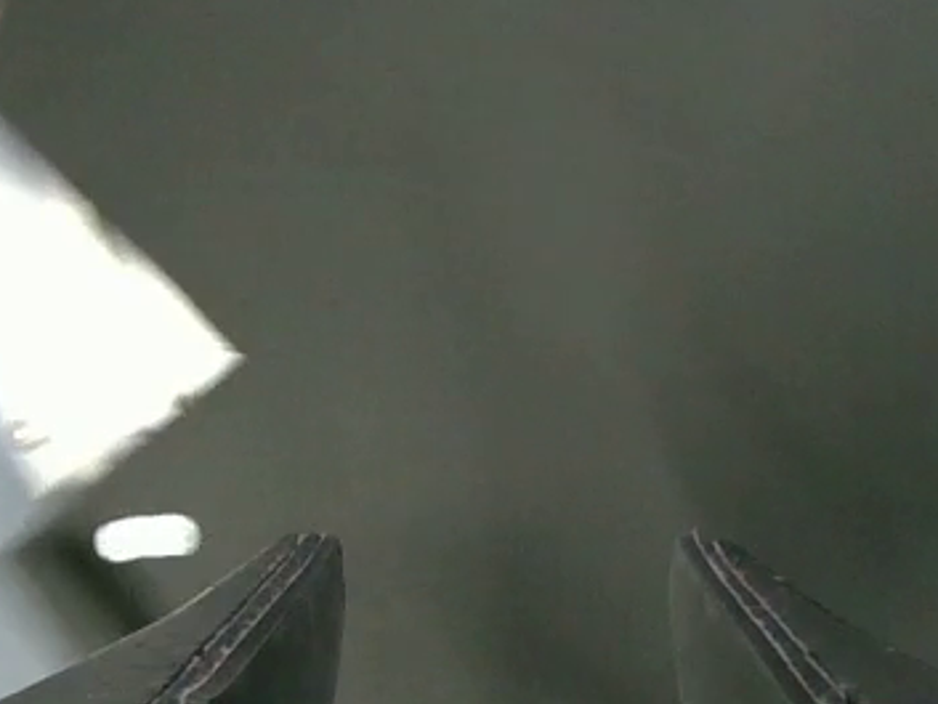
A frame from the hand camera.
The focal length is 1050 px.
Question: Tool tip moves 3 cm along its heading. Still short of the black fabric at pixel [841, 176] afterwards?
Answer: Yes.

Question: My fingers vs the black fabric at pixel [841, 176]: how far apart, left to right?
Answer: 6.8 cm right.

